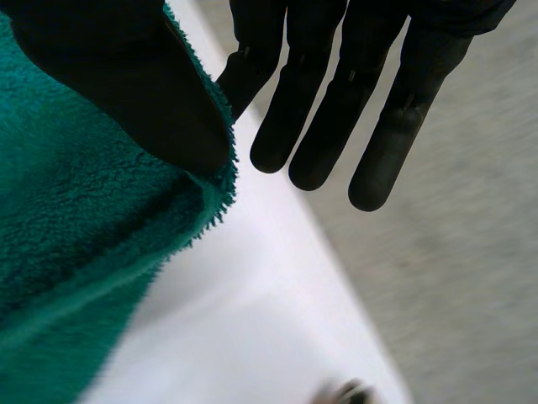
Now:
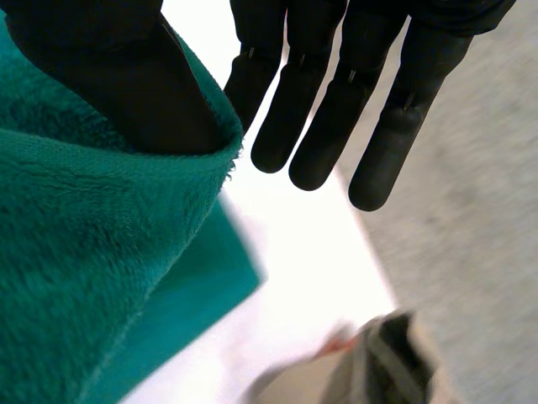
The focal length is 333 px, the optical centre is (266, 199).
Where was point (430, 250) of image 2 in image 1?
[404, 291]
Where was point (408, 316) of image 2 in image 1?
[365, 395]
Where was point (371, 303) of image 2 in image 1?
[353, 348]
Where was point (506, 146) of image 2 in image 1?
[461, 199]
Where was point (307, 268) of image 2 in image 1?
[287, 336]
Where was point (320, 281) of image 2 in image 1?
[300, 345]
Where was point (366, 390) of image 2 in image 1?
out of view
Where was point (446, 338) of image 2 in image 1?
[426, 370]
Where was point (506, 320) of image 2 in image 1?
[476, 352]
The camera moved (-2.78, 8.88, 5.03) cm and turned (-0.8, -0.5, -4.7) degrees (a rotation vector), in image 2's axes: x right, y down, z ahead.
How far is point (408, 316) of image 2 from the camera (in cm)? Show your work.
Same point in image 1: (365, 395)
Lens distortion: small
Corrected for the turn = (365, 395) rotated by (0.8, 0.5, 4.7) degrees = (351, 397)
Disparity in y = 397 - 316 = 81 px
Pixels from centre = 397 - 199 = 198 px
Depth = (focal length * move down - pixels from centre * move ahead) / disparity = (333 * 8.88 - 198 * 5.03) / 81 = (2957.04 - 995.94) / 81 = 1961.1 / 81 = 24.2 cm
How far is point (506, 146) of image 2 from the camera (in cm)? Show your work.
Same point in image 1: (461, 199)
Lens distortion: small
Corrected for the turn = (461, 199) rotated by (0.8, 0.5, 4.7) degrees = (464, 211)
Disparity in y = 211 - 146 = 65 px
Pixels from centre = 211 - 199 = 12 px
Depth = (focal length * move down - pixels from centre * move ahead) / disparity = (333 * 8.88 - 12 * 5.03) / 65 = (2957.04 - 60.36) / 65 = 2896.68 / 65 = 44.6 cm
